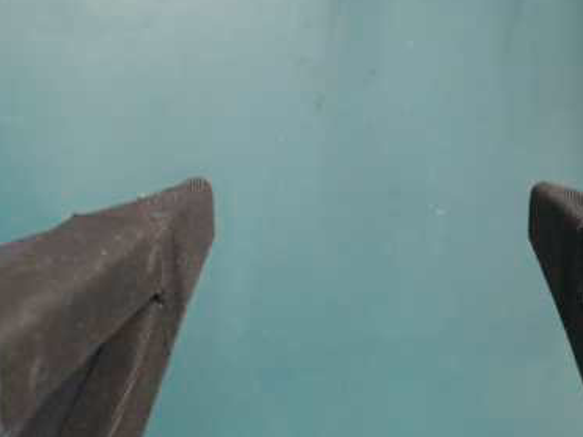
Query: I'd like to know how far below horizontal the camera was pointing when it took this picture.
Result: Approximately 68°.
